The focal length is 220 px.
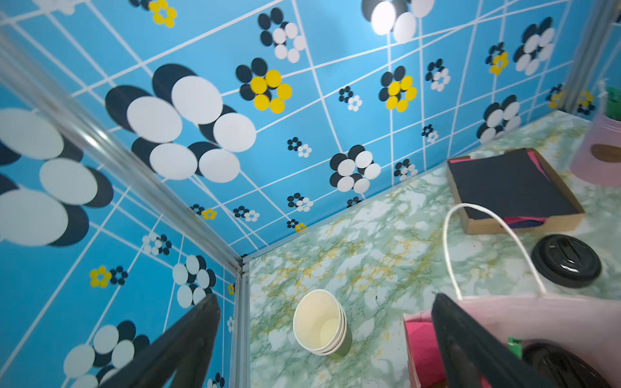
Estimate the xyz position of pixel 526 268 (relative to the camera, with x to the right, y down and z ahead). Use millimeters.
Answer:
(416, 173, 447)

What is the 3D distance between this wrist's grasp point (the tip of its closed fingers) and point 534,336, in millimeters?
331

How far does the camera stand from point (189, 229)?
0.576 m

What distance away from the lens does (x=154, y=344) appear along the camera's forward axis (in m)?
0.064

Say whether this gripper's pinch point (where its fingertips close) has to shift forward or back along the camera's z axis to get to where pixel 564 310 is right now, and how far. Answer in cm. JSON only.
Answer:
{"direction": "forward", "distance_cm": 12.8}

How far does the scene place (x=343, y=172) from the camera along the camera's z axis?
2.154 feet

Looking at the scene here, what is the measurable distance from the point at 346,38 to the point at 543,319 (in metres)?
0.519

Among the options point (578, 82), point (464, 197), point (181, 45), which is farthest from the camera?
point (578, 82)

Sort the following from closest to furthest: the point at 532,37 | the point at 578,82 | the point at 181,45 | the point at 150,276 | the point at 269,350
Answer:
the point at 181,45 < the point at 150,276 < the point at 269,350 < the point at 532,37 < the point at 578,82

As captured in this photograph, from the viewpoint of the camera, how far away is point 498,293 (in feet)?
1.427

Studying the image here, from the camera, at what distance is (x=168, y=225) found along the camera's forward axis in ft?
1.738

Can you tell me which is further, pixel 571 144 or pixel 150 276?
pixel 571 144

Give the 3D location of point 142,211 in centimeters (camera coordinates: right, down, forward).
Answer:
(-39.7, 6.4, 47.3)

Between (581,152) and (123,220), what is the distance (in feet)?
3.362

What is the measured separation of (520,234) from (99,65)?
897 millimetres

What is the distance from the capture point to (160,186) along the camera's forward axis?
1.680 ft

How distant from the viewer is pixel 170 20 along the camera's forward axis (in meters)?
0.372

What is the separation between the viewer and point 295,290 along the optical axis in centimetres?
57.4

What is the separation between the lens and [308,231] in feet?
2.299

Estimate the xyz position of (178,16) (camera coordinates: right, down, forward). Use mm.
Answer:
(-252, -262, 372)

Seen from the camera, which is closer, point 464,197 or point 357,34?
point 357,34

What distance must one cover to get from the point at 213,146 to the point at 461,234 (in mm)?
630

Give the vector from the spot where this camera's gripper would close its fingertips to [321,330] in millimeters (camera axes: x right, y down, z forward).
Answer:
(-4, 244, 359)

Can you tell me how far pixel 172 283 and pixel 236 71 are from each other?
44.8 cm

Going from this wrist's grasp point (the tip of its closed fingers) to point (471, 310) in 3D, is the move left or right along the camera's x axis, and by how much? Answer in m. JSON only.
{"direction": "right", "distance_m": 0.159}

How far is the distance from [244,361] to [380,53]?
74.2 centimetres
